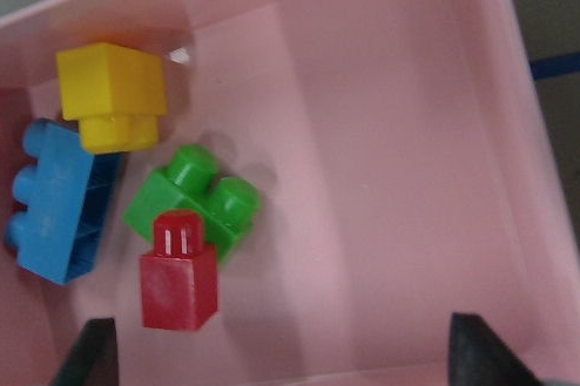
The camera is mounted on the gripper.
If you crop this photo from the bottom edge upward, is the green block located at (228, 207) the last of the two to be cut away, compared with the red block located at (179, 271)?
yes
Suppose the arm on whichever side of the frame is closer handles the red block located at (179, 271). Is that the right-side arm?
no
